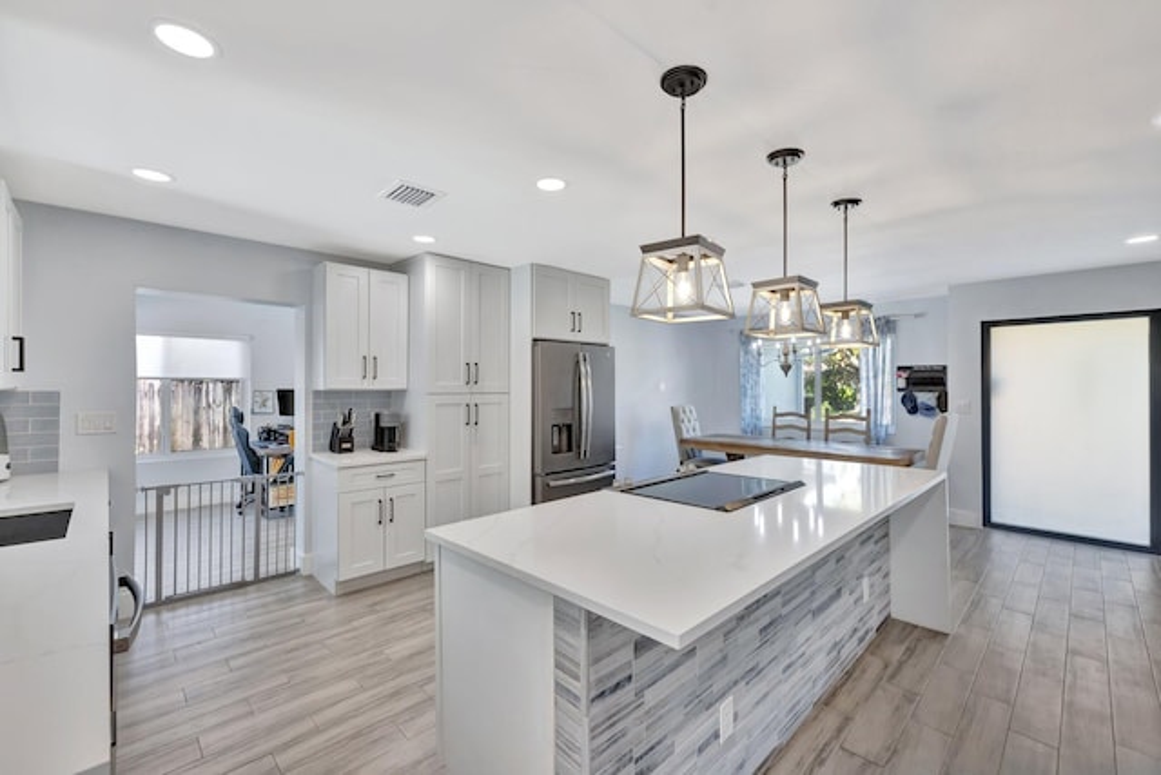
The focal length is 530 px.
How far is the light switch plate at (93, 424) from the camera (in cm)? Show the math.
Opposite edges: (75, 423), (116, 422)
True span ≈ 23.3 cm
Span in pixels = √((116 - 75)² + (423 - 422)²) = 41 px
Distance = focal length × true span / span in pixels = 530 × 23.3 / 41 = 301.2 cm
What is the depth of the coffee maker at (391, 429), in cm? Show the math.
Opposite edges: (390, 412), (390, 452)
True span ≈ 29.3 cm
Span in pixels = 452 - 412 = 40 px
Distance = focal length × true span / span in pixels = 530 × 29.3 / 40 = 388.2 cm
